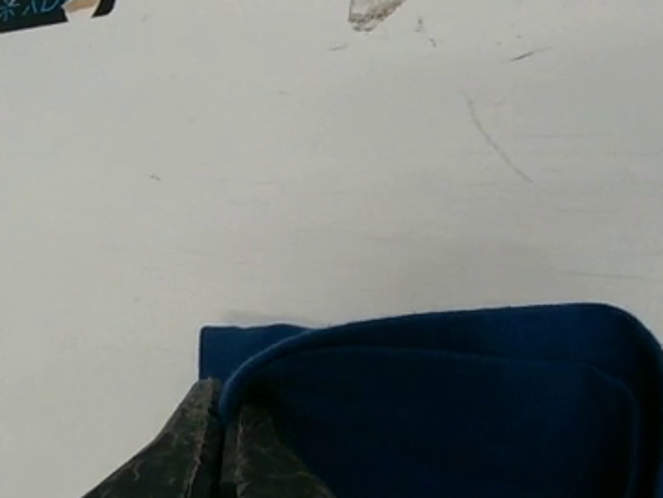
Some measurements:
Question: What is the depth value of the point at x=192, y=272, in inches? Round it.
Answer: approximately 12 inches

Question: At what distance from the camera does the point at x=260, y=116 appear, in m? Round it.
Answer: approximately 0.32 metres

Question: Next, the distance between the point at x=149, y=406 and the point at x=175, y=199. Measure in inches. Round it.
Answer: approximately 4 inches

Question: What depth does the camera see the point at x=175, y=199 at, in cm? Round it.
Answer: approximately 32 centimetres

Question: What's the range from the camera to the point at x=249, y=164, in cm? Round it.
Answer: approximately 31 centimetres

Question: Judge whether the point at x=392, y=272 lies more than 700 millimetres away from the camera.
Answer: nope

